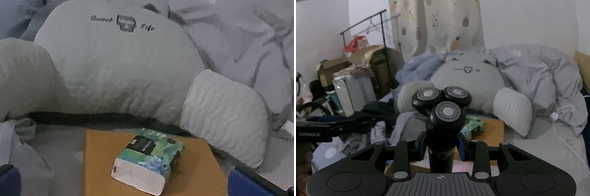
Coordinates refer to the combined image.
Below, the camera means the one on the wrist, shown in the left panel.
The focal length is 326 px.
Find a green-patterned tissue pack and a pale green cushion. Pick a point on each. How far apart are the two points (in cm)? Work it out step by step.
Green-patterned tissue pack: pixel (148, 160), depth ≈ 55.2 cm
Pale green cushion: pixel (117, 64), depth ≈ 70.7 cm
Difference across the image ≈ 18.8 cm
Depth difference = 70.7 − 55.2 = 15.5 cm
Distance = √(difference across the image² + depth difference²) = √(18.8² + 15.5²) = 24.4 cm
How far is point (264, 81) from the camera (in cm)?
91.9
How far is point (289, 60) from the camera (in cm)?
107.0
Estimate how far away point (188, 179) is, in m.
0.600
